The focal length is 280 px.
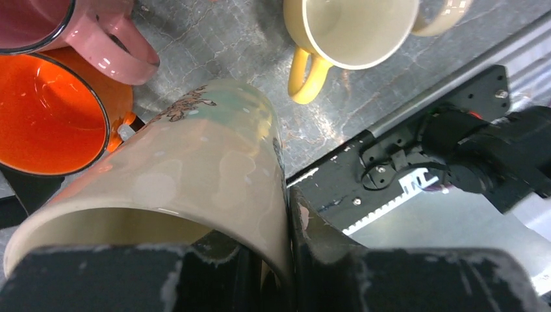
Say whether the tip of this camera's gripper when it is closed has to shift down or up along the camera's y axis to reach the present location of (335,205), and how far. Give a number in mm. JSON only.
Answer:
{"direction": "down", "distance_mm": 46}

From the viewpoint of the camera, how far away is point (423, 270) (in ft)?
0.11

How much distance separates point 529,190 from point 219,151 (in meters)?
0.24

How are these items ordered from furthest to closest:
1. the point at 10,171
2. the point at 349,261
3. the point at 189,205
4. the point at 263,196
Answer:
the point at 10,171, the point at 263,196, the point at 189,205, the point at 349,261

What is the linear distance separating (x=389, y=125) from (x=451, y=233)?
0.805 ft

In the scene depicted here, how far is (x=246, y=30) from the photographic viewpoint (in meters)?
0.26

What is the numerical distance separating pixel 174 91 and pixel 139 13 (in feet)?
0.23

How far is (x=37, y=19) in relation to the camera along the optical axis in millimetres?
204

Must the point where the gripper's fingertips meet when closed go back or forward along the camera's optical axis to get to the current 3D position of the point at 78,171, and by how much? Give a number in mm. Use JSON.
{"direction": "forward", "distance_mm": 52}

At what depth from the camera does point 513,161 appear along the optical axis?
0.22 meters

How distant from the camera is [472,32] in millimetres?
311

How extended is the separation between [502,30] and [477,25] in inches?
1.40

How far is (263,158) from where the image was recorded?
0.387 ft

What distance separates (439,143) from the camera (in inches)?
12.13

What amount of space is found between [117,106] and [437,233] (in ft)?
1.54

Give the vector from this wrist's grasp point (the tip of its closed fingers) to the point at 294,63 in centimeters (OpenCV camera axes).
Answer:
(1.4, -9.9, 9.2)

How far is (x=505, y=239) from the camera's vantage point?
491 mm

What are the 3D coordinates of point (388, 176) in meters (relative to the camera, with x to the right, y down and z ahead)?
(0.140, 0.025, 0.362)

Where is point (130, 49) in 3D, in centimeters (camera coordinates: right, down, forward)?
(-11.2, -8.1, 20.9)

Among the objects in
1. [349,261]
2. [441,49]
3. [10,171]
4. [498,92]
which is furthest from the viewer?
[498,92]

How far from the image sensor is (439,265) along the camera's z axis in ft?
0.11

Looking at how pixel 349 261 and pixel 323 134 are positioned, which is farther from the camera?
pixel 323 134

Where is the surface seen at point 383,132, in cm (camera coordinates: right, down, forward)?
(12.6, -3.0, 34.3)

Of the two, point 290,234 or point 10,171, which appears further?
point 10,171

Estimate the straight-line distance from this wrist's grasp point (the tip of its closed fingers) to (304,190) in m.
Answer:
0.21
